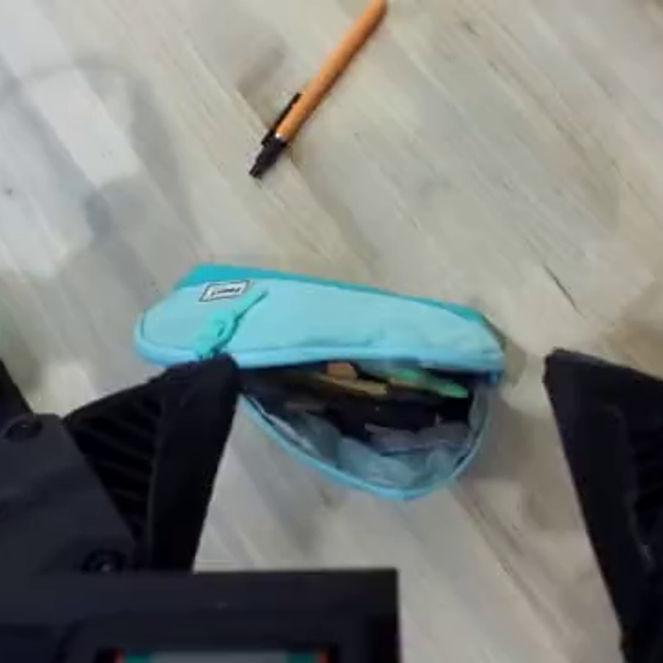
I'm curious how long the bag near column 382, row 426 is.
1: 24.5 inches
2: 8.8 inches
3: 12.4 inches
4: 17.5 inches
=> 2
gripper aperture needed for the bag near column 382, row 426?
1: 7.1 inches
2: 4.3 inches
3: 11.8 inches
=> 2
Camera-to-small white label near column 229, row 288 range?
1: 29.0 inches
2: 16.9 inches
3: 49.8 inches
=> 2
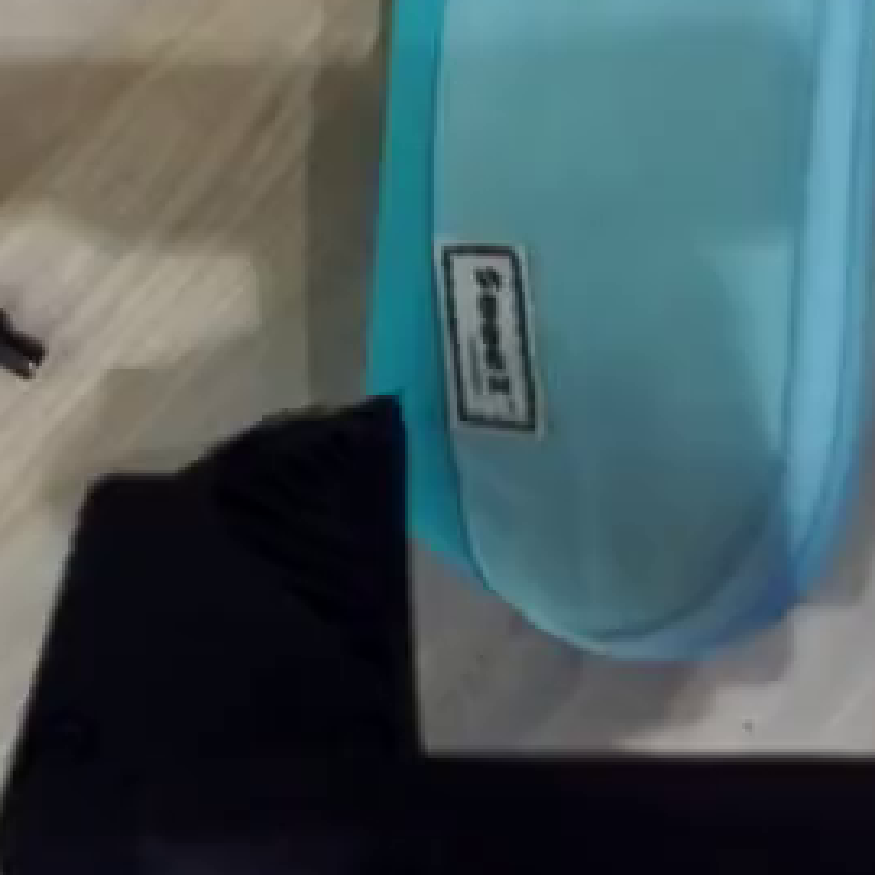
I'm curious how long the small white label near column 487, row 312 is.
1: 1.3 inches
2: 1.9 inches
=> 1
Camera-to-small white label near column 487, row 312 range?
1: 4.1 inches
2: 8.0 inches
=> 2
